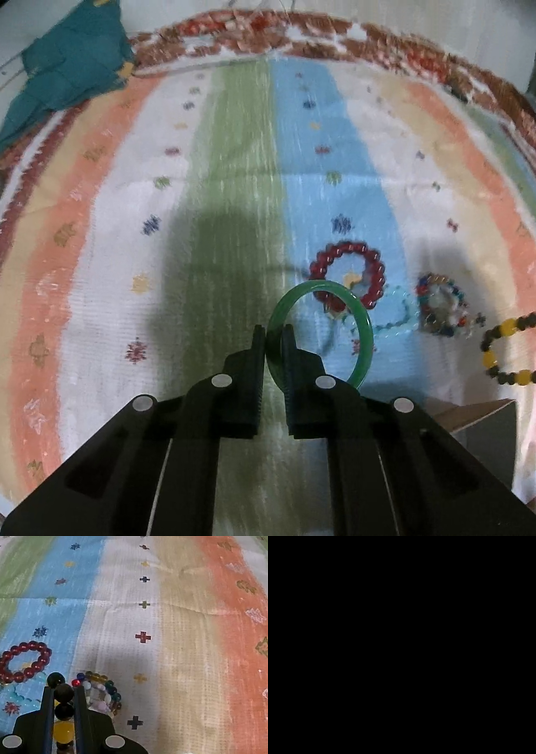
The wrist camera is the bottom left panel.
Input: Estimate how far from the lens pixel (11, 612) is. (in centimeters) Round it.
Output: 34 centimeters
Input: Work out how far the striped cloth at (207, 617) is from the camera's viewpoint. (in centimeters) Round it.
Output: 35 centimeters
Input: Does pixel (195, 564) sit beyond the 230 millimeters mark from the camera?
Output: Yes
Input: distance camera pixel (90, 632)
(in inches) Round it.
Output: 13 inches
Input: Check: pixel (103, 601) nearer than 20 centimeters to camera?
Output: No
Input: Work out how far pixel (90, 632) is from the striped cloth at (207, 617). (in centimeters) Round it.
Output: 17 centimeters
